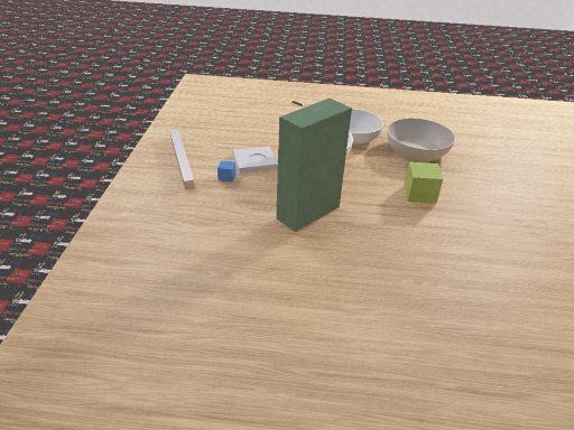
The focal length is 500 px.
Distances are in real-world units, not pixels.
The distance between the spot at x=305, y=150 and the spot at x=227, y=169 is 22.6 cm.
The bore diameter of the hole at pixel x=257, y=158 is 3.6 cm.
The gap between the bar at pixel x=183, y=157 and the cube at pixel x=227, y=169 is 4.6 cm.
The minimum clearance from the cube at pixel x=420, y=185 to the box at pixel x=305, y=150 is 12.8 cm.
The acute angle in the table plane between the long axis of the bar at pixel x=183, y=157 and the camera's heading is 19°.
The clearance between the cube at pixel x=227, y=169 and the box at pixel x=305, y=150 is 13.5 cm.
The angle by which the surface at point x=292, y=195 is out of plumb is 1°.
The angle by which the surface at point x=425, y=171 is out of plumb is 89°.
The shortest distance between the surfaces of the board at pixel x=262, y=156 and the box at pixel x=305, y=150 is 11.6 cm.
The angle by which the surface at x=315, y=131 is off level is 90°.
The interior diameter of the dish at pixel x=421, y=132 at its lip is 13.3 cm.
